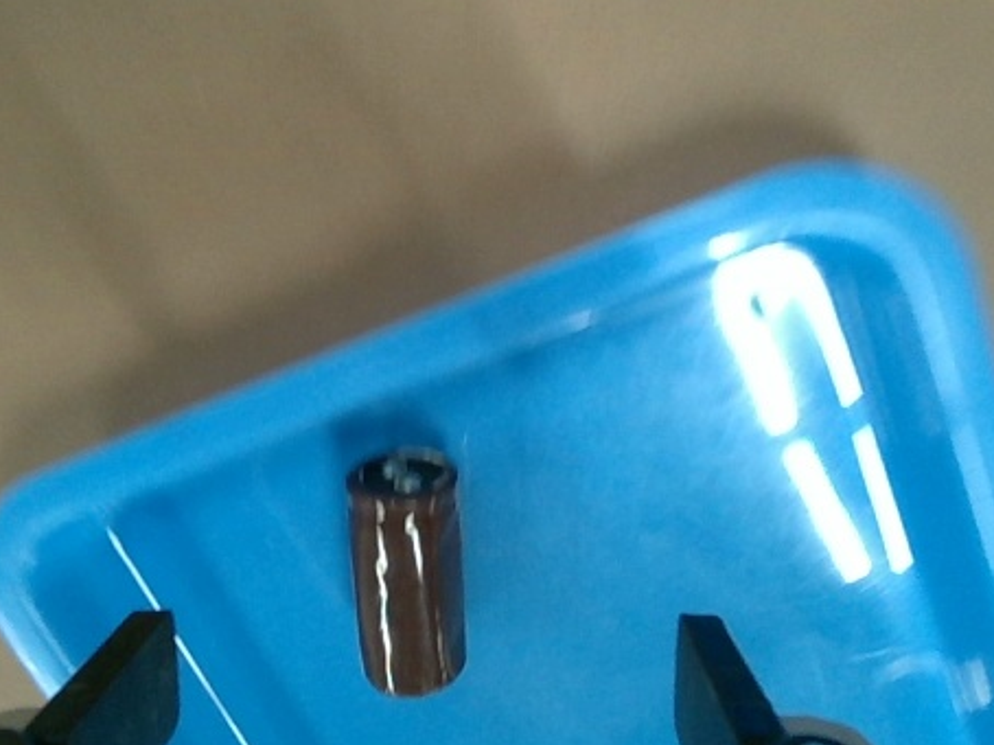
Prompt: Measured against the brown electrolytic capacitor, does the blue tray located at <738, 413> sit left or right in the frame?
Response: right

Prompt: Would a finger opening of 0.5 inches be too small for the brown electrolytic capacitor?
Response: Yes

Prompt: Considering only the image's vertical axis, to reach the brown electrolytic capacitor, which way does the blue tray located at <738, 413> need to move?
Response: down

